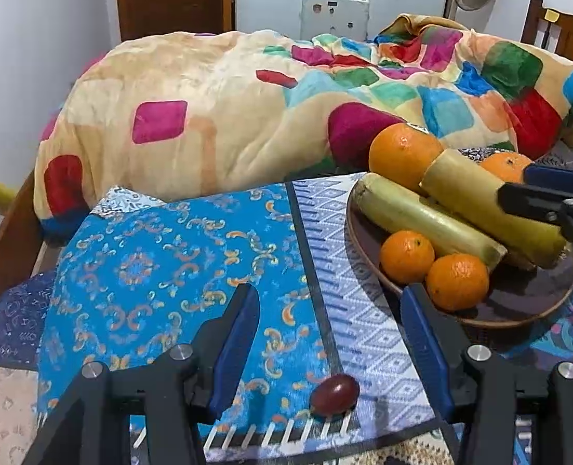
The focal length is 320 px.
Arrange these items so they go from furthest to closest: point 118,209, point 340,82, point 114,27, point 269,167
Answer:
point 114,27 → point 340,82 → point 269,167 → point 118,209

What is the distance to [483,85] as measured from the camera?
1.874 feet

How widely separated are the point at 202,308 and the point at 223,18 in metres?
1.936

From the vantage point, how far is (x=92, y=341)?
17.7 centimetres

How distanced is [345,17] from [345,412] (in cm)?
172.5

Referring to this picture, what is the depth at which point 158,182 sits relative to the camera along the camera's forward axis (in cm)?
44.0

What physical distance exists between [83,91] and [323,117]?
1.570 ft

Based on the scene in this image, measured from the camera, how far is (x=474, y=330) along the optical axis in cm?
16.9

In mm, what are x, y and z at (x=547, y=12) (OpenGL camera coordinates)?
(1230, 1068, -863)

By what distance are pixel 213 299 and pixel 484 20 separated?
7.077ft

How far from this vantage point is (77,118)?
472mm

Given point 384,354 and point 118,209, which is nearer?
point 384,354

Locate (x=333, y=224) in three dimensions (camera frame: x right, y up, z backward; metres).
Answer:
(0.037, 0.006, -0.248)

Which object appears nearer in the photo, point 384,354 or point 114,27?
point 384,354

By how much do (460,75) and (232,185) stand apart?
2.125ft

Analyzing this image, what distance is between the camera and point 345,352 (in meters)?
0.173

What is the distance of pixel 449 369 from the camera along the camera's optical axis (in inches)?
2.73

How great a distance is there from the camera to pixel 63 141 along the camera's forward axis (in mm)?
461

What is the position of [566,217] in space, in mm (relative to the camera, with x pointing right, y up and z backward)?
(125, 4, -103)

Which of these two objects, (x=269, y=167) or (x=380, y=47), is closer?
(x=269, y=167)

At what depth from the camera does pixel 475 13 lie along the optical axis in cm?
135.6

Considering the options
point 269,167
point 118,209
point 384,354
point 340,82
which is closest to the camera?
point 384,354

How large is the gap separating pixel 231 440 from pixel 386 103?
538 millimetres
